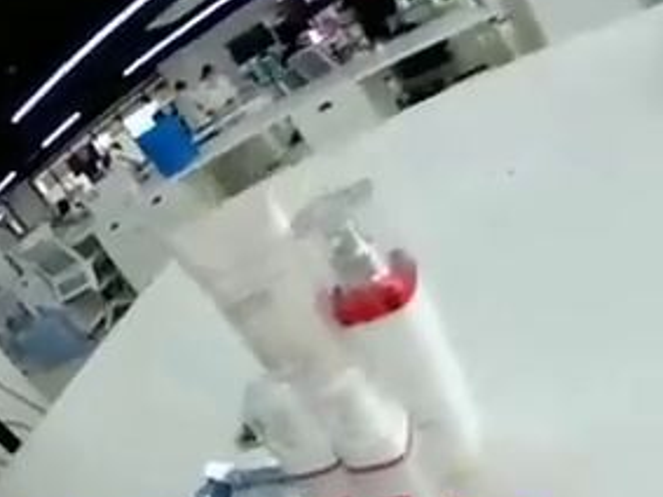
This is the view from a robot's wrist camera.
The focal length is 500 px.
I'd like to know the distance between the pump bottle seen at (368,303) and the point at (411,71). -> 10.3 feet
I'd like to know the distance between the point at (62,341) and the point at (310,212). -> 11.8 feet
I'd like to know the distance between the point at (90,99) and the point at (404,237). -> 17.4 feet
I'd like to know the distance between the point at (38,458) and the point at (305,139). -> 6.9 feet
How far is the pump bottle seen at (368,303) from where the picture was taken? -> 0.7 feet
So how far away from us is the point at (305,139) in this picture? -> 8.0 feet
